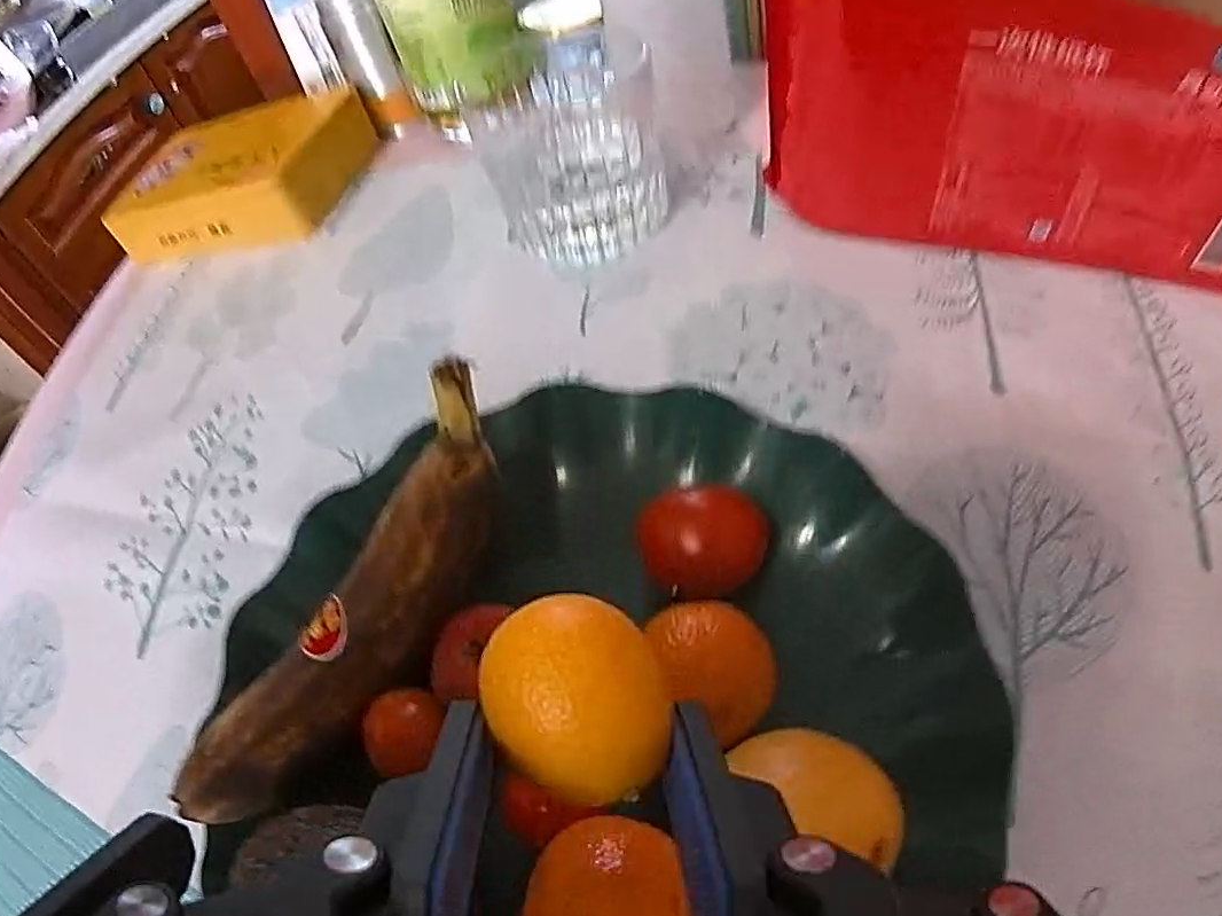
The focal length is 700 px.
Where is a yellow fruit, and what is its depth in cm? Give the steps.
Pixel: (569, 679)
Opposite edges: (528, 604), (623, 795)
Size in pixels = sqrt((623 - 528)^2 + (795 - 604)^2) = 213 px
True size: about 3.5 cm
Depth = focal length * true size / size in pixels = 700 * 3.5 / 213 = 11.5 cm
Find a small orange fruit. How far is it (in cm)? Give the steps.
Pixel: (715, 658)
Opposite edges: (664, 610), (764, 711)
Size in pixels = sqrt((764 - 664)^2 + (711 - 610)^2) = 142 px
True size: about 3.5 cm
Depth = focal length * true size / size in pixels = 700 * 3.5 / 142 = 17.3 cm
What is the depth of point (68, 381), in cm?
36.2
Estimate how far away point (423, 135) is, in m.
0.383
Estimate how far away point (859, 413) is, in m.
0.231
